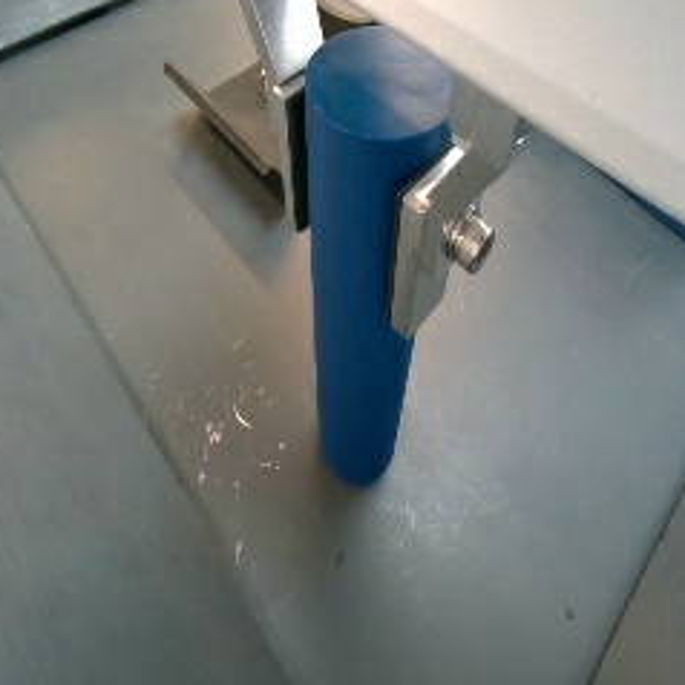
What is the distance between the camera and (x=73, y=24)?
0.41m

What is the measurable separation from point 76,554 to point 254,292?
5.84 inches

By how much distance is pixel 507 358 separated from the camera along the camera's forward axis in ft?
0.85

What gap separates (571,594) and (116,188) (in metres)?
0.33

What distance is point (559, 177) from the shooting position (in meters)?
0.33

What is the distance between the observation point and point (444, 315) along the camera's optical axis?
272 millimetres

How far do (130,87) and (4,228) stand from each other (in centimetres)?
15.2

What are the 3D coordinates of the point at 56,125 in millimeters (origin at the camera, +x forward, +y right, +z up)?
(346, -224, 128)

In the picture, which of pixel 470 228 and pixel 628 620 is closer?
pixel 470 228

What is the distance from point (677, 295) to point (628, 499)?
12.1 centimetres

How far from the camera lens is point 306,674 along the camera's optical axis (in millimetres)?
189

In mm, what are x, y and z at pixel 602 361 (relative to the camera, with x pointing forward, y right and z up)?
(260, 151, -8)

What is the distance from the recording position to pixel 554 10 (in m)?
0.07

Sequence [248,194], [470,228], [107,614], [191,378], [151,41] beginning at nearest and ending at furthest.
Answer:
[470,228], [107,614], [191,378], [248,194], [151,41]

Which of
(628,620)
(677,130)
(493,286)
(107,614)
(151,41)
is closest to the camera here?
(677,130)

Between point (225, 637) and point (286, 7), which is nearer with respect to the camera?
point (286, 7)

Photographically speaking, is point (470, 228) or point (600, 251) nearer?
point (470, 228)

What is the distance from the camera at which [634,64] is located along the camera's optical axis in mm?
61

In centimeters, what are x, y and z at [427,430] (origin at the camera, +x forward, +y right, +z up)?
(23.9, 4.5, -3.5)

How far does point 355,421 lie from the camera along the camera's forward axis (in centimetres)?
18.8

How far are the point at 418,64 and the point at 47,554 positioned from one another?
170 millimetres

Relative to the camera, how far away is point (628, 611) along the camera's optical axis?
0.19m

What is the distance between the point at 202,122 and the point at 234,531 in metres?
0.25
